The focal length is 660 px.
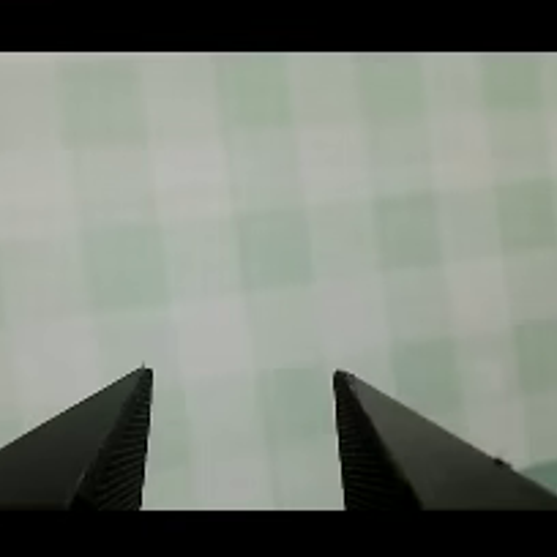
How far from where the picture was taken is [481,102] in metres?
0.387

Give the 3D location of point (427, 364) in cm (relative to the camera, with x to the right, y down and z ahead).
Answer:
(8.4, 4.9, 37.2)

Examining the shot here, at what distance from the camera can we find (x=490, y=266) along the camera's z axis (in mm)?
387

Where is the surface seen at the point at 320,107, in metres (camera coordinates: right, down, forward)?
(0.023, -0.092, 0.358)

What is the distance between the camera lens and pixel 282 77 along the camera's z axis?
1.154 feet

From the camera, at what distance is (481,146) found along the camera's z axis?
0.387m

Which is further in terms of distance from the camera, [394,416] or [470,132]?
[470,132]

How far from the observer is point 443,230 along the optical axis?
1.241 ft

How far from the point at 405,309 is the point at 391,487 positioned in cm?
29.3

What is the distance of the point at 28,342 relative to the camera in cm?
31.0

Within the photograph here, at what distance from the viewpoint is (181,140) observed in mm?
335

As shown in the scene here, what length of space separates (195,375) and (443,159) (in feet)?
0.610

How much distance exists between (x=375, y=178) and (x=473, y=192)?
62 millimetres

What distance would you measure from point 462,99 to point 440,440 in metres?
0.331

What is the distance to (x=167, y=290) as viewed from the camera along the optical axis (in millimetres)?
331

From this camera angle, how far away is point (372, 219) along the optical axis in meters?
0.365

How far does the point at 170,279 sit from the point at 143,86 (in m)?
0.099

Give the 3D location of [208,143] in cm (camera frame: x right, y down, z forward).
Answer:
(-3.6, -7.0, 33.9)

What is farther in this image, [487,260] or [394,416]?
[487,260]

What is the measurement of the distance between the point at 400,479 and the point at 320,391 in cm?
27.6
